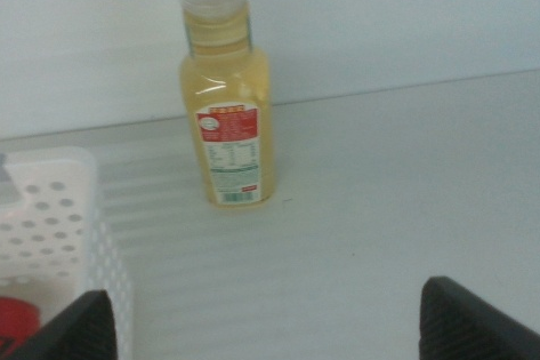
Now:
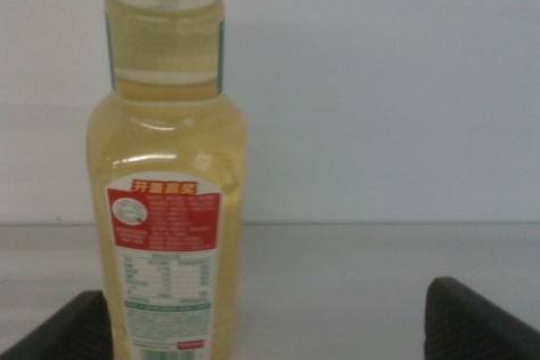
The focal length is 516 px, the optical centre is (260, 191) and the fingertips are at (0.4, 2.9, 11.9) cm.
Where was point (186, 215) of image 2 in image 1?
[240, 122]
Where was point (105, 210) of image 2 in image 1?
[196, 124]
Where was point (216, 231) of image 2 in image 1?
[256, 127]
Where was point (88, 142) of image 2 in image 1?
[181, 85]
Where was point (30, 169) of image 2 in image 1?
[128, 87]
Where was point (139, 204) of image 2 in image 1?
[214, 119]
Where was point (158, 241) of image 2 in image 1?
[225, 137]
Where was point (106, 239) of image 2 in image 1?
[197, 138]
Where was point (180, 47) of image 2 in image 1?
[226, 29]
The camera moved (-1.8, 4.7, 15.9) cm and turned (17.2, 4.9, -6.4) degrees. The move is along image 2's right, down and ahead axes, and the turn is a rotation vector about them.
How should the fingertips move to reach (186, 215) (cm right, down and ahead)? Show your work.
Same point in image 1: (240, 122)
Lens distortion: small
Corrected for the turn = (240, 122) rotated by (-17.2, -4.9, 6.4) degrees = (194, 274)
Disparity in y = 274 - 215 = 59 px
Pixels from centre = 274 - 191 = 83 px
Depth = (focal length * move down - pixels from centre * move ahead) / disparity = (516 * 4.7 - 83 * 15.9) / 59 = (2425.2 - 1319.7) / 59 = 1105.5 / 59 = 18.7 cm
Right of the camera = (x - centre x) * depth / focal length = (186 - 260) * 18.7 / 516 = -2.7 cm
Down from the camera = (y - centre y) * depth / focal length = (215 - 191) * 18.7 / 516 = 0.9 cm
From the fingertips = (right, down, depth) - fingertips = (-2.7, 0.9, 18.7) - (0.4, 2.9, 11.9) = (-3.1, -2.0, 6.8) cm
Would the fingertips close on that exact spot? no
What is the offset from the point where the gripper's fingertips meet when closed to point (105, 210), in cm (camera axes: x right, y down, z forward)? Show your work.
Same point in image 1: (196, 124)
Lens distortion: small
Corrected for the turn = (196, 124) rotated by (-17.2, -4.9, 6.4) degrees = (149, 271)
Disparity in y = 271 - 210 = 61 px
Pixels from centre = 271 - 191 = 80 px
Depth = (focal length * move down - pixels from centre * move ahead) / disparity = (516 * 4.7 - 80 * 15.9) / 61 = (2425.2 - 1272) / 61 = 1153.2 / 61 = 18.9 cm
Right of the camera = (x - centre x) * depth / focal length = (105 - 260) * 18.9 / 516 = -5.7 cm
Down from the camera = (y - centre y) * depth / focal length = (210 - 191) * 18.9 / 516 = 0.7 cm
From the fingertips = (right, down, depth) - fingertips = (-5.7, 0.7, 18.9) - (0.4, 2.9, 11.9) = (-6.1, -2.2, 7.0) cm
Would the fingertips close on that exact spot? no
